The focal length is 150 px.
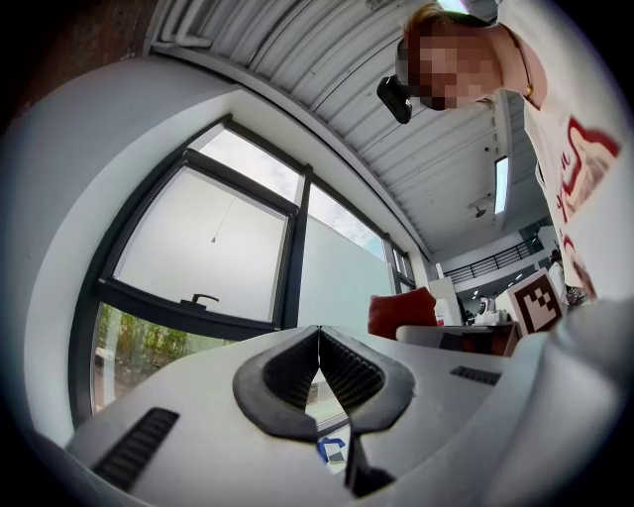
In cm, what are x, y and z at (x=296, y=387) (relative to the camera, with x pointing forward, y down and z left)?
(7.4, 8.7, 1.4)

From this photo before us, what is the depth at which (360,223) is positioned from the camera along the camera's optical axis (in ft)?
7.004

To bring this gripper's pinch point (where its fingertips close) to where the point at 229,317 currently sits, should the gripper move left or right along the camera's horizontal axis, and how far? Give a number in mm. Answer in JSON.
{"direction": "left", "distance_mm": 405}

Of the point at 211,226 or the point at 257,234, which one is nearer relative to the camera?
the point at 211,226

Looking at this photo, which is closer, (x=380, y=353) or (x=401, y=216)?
(x=380, y=353)

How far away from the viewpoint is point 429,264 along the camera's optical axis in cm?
319.7

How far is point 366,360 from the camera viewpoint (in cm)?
6.2

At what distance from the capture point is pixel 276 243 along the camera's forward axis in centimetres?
98.4

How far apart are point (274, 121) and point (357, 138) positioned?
92.0cm

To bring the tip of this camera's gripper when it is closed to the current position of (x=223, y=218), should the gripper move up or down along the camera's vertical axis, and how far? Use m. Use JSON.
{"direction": "up", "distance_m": 0.241}

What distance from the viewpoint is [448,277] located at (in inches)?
87.18

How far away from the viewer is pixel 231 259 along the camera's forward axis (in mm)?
735

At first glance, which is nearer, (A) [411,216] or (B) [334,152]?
(B) [334,152]

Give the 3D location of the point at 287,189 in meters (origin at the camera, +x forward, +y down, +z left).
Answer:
(1.296, -0.556, 0.279)

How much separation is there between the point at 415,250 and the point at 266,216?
318.7 cm

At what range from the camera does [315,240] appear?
1263mm

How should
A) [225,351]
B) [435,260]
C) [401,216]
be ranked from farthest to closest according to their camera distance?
[435,260]
[401,216]
[225,351]

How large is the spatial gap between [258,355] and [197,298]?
711 millimetres

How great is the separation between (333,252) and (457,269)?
4054 millimetres

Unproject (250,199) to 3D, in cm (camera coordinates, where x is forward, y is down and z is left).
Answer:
(91.4, -33.8, 45.1)

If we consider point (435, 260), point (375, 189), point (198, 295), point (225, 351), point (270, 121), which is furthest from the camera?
point (435, 260)

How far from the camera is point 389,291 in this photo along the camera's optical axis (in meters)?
1.949

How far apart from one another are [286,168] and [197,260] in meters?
1.226

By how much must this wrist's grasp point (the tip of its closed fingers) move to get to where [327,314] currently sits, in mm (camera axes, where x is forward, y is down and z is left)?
(936, 416, -58)

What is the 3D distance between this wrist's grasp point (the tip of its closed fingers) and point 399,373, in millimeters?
68

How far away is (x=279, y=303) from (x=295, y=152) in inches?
56.74

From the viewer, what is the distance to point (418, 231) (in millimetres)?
2823
